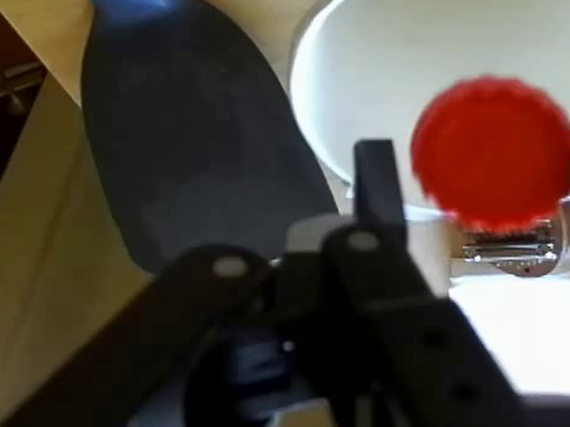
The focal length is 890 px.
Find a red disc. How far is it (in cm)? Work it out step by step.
Pixel: (491, 134)
Opposite edges: (420, 116), (568, 190)
Apparent span = √((568 − 420)² + (190 − 116)²) = 165 px
Physical span ≈ 3.1 cm
Distance from the camera = focal length × physical span / apparent span = 890 × 3.1 / 165 = 16.7 cm
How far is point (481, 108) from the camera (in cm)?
16.6
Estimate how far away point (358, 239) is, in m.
0.13
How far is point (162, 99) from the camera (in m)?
0.34
